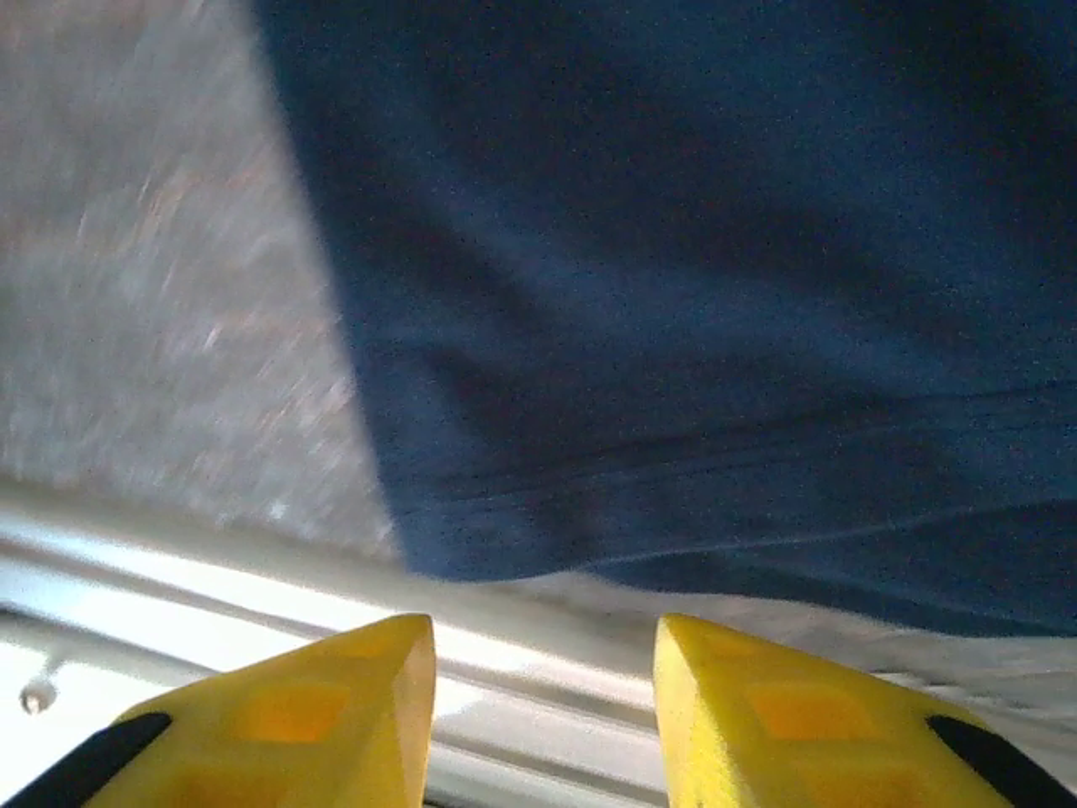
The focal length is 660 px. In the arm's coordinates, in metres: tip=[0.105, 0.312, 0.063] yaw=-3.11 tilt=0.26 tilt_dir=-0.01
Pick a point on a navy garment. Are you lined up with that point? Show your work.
Navy garment: at (709, 287)
Where the gripper would land: (607, 471)
Offset right in the image ≈ 0.016 m
Offset up in the image ≈ 0.041 m
Image right, in the arm's axes = (cos(yaw), sin(yaw)) = (cos(-3.11), sin(-3.11)) = (-1.000, -0.032)
Image up, in the arm's axes = (-sin(yaw), cos(yaw)) = (0.032, -1.000)
Move = offset right × image right + offset up × image up = 0.016 × (-1.000, -0.032) + 0.041 × (0.032, -1.000) = (-0.015, -0.042) m
Goal = tip + move = (0.105, 0.312) + (-0.015, -0.042) = (0.090, 0.270) m
Distance to move = √((-0.015)² + (-0.042)²) = 0.045 m
Lined up (within 0.02 m)? 0.045 ≥ 0.02, so no
